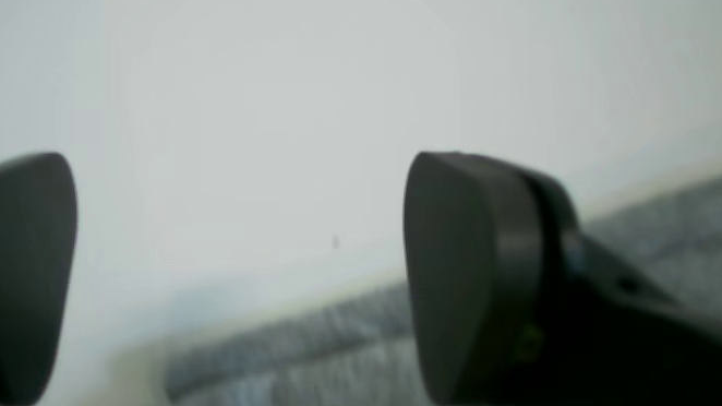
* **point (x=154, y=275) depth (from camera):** 23.6 centimeters
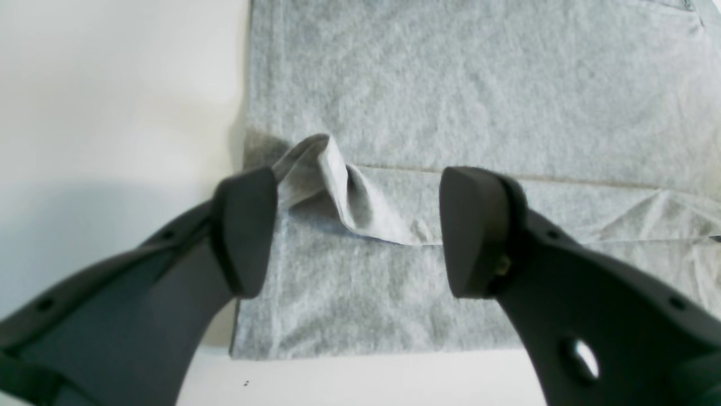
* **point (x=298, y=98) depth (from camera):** 21.0 centimeters
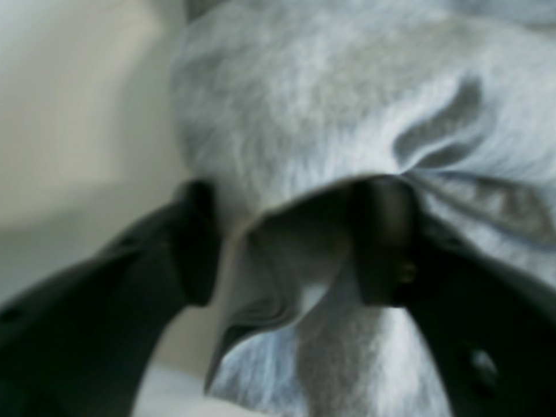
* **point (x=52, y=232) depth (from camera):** 12.0 centimeters
